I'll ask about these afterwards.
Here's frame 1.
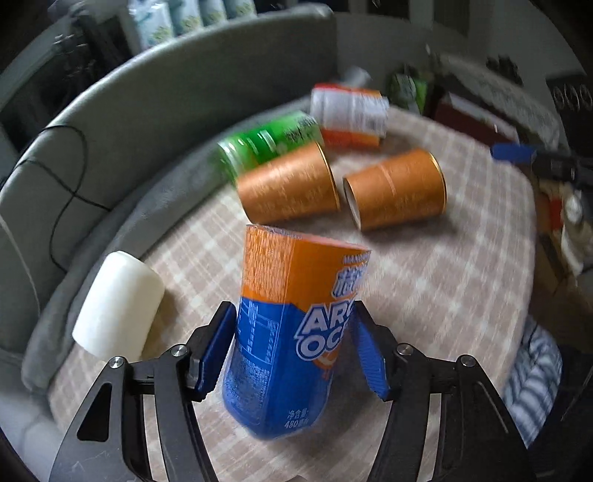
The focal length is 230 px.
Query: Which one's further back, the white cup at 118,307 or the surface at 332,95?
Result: surface at 332,95
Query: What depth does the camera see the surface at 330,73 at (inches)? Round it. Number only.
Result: 14
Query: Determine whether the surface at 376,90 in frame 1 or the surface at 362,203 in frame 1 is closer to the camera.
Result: surface at 362,203 in frame 1
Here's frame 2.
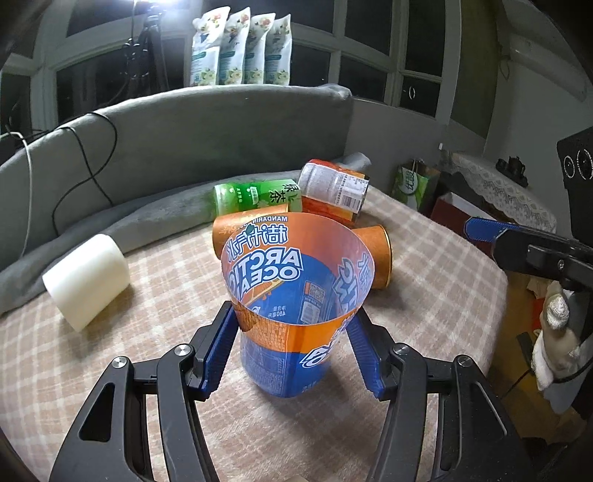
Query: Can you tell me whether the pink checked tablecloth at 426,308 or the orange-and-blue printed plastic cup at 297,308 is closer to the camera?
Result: orange-and-blue printed plastic cup
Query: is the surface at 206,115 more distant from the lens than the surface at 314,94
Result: No
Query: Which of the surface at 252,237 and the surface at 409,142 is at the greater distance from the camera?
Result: surface at 409,142
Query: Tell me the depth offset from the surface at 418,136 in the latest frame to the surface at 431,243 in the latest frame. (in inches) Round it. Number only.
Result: -14
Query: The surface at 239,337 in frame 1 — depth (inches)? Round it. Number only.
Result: 4
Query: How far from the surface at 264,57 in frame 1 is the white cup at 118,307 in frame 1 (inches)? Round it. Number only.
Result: 14
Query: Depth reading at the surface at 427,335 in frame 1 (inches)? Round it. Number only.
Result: 6
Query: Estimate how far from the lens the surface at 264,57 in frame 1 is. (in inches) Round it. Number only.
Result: 10
